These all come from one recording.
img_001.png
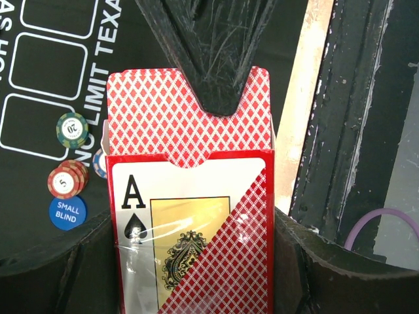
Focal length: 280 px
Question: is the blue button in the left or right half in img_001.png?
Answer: Left.

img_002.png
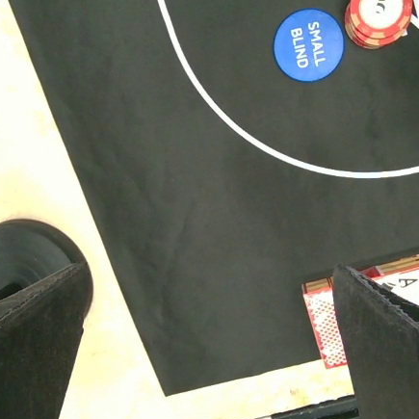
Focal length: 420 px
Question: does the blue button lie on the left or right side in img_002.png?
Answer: Right.

